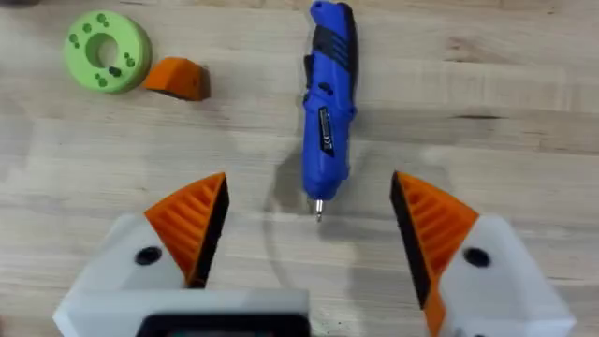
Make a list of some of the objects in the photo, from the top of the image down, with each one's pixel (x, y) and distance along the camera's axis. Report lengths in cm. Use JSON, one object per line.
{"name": "green plastic ring", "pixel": [84, 37], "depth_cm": 37.2}
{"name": "blue electric screwdriver", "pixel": [331, 66], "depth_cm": 34.1}
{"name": "orange plastic part", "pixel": [182, 79], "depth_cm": 33.6}

